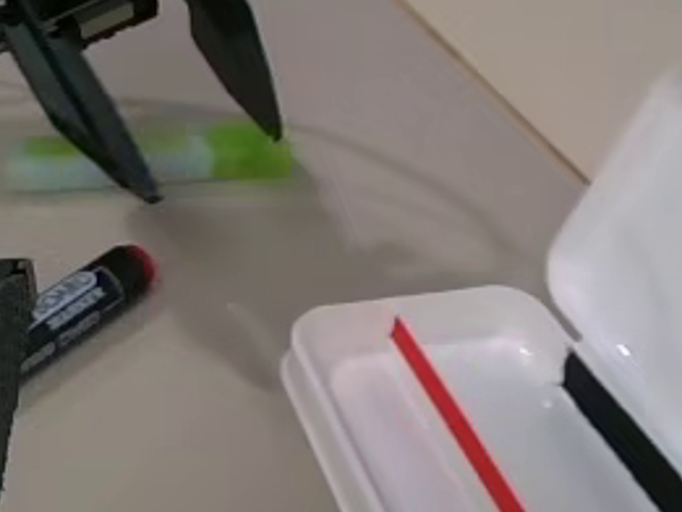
How far are the spot at pixel x=61, y=236 and the spot at pixel x=489, y=199 from each other, in cm?
=> Around 17.7 cm, point to point.
What's the depth to the spot at pixel x=69, y=306, in cm?
=> I'd estimate 33.0 cm.
What's the depth to the spot at pixel x=270, y=481, in cm?
=> 29.2 cm from the camera.
